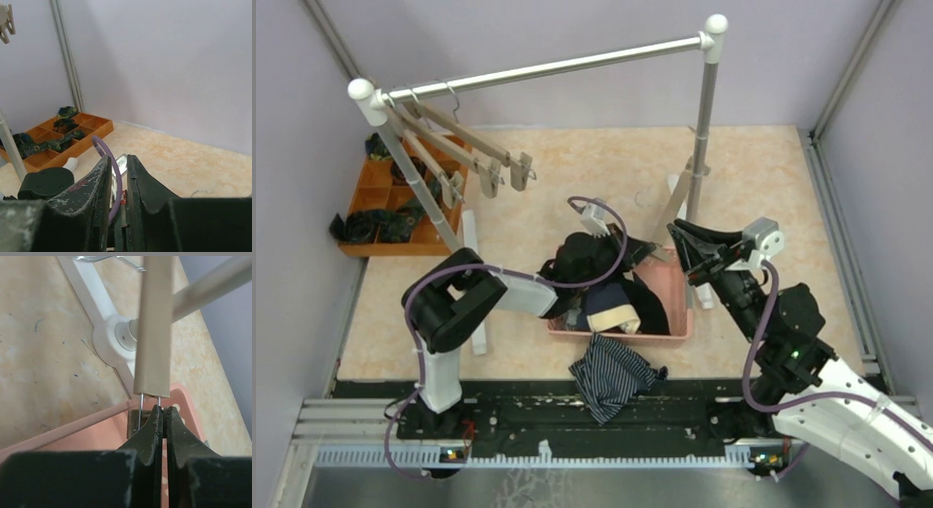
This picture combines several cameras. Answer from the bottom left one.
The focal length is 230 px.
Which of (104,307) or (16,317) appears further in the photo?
(104,307)

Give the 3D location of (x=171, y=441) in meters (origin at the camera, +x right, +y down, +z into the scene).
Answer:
(0.017, 0.023, 0.087)

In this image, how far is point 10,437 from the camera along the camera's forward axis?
185mm

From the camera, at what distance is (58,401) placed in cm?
21.9

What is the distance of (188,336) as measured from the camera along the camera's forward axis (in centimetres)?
44.5

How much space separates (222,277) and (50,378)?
17.2cm

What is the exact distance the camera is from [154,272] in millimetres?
172

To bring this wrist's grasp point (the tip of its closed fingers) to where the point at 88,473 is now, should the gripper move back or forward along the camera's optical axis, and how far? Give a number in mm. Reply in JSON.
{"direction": "back", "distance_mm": 114}

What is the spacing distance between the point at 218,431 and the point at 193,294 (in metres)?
0.312

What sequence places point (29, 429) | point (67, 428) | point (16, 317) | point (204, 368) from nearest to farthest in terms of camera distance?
point (67, 428), point (29, 429), point (16, 317), point (204, 368)

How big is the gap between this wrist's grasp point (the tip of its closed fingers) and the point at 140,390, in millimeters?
22

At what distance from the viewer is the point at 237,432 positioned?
48.1 cm

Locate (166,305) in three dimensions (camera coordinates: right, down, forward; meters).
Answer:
(0.031, -0.059, 0.172)

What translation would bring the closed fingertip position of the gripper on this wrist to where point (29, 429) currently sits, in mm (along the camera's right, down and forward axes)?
(-101, 18, 49)

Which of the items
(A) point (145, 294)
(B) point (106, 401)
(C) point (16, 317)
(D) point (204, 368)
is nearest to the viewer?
(A) point (145, 294)

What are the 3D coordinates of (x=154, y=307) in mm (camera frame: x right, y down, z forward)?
(21, -56, 168)

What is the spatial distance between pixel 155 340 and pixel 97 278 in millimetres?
154

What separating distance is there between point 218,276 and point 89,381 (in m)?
0.159

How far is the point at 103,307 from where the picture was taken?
0.879 feet

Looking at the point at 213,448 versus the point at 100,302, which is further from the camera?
the point at 213,448

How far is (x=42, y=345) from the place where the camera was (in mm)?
226

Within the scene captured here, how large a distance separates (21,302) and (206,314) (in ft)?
1.625

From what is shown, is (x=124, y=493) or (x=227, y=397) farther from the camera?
(x=227, y=397)

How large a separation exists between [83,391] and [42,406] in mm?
44

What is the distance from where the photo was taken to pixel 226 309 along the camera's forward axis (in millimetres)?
557

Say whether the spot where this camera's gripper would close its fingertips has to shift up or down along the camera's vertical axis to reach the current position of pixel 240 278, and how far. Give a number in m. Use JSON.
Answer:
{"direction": "up", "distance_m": 0.100}

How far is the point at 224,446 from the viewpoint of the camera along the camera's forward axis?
416 millimetres
